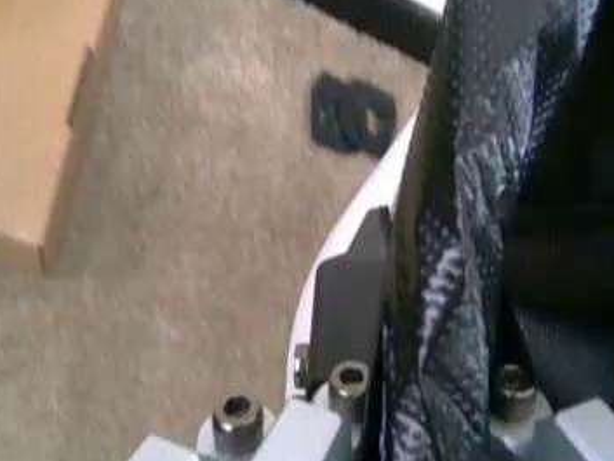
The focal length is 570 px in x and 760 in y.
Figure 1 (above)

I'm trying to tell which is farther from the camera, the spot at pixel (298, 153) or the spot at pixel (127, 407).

The spot at pixel (298, 153).

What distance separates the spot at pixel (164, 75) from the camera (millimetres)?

491 millimetres.

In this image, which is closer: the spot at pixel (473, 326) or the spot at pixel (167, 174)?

The spot at pixel (473, 326).

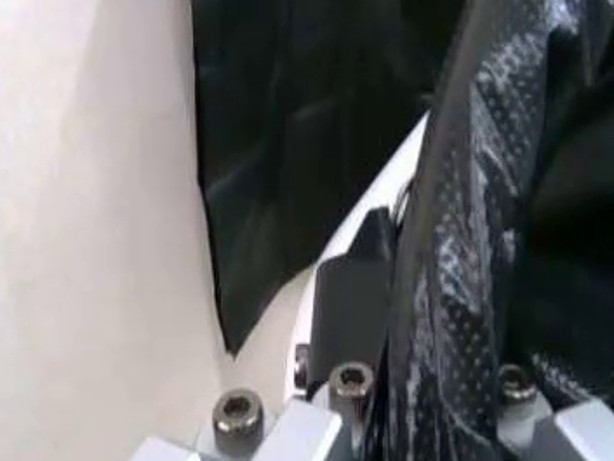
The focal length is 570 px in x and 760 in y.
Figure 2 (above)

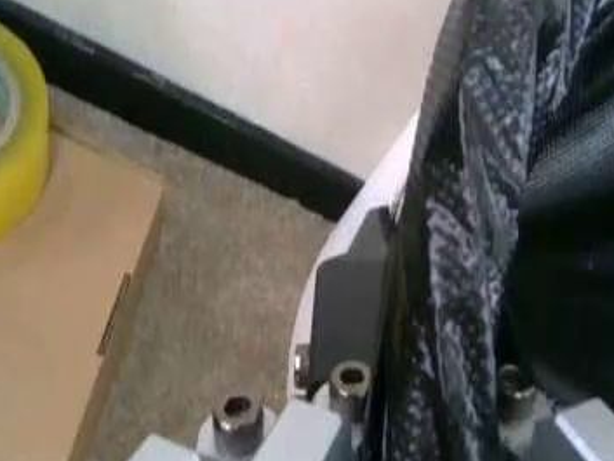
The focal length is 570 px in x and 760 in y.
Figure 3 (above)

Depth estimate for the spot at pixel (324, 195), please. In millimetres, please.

542 millimetres.

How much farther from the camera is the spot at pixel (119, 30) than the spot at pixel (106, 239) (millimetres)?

65 millimetres.

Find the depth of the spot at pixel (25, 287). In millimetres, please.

381 millimetres.

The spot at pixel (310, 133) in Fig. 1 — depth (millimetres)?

527 millimetres.

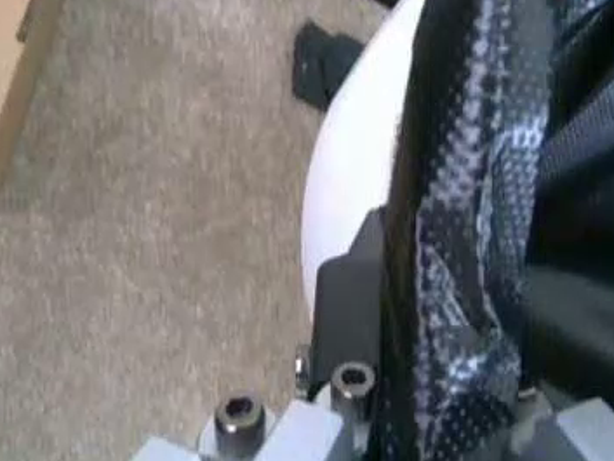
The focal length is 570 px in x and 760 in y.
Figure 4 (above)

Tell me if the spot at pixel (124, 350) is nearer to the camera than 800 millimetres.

Yes.

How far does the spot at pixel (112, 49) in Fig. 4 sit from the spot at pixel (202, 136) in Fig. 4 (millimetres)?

80 millimetres.

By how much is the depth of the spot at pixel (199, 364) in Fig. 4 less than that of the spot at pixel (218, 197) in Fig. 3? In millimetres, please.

119 millimetres.

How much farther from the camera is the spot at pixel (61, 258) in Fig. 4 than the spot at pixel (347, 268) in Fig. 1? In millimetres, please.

269 millimetres.

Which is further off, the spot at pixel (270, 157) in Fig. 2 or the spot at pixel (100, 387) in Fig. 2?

The spot at pixel (100, 387) in Fig. 2.

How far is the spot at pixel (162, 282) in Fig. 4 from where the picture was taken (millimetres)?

413 millimetres.

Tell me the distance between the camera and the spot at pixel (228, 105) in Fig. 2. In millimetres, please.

371 millimetres.

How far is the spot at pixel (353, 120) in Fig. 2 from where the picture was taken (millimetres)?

464 millimetres.

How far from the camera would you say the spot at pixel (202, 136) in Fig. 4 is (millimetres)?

449 millimetres.

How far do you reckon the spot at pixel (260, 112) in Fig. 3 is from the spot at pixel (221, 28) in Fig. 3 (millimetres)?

68 millimetres.

